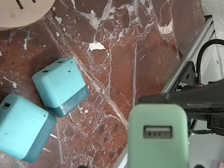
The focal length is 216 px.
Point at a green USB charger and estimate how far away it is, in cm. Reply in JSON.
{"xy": [157, 159], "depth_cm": 8.8}
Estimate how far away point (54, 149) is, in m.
0.235
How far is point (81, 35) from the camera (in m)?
0.267
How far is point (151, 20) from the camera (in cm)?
39.5
